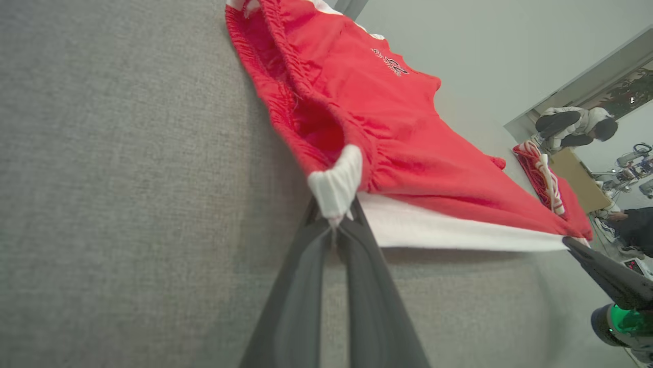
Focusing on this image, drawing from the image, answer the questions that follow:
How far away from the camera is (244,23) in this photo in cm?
19.7

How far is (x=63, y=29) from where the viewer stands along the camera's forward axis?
122 millimetres

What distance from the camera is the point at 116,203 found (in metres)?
0.100

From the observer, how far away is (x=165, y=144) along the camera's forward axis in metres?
0.121

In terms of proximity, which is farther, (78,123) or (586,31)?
(586,31)

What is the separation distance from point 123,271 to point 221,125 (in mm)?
86

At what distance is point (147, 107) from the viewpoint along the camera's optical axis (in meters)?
0.125

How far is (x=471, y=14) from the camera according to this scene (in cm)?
67.1

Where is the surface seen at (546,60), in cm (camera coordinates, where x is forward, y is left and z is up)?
(82.5, -74.5, 39.0)

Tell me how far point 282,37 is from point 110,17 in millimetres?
109

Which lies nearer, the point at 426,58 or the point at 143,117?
the point at 143,117

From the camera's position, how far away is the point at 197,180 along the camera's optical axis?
0.397ft

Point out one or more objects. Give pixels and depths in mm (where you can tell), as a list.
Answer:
- pale wall (459,40): 732 mm
- person (571,123)
- brown board (577,178)

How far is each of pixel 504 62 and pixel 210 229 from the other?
3.379 ft

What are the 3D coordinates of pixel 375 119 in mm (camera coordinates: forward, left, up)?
(192, -35, 42)

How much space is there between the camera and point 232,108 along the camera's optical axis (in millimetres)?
153

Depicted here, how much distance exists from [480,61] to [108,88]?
97.0 cm
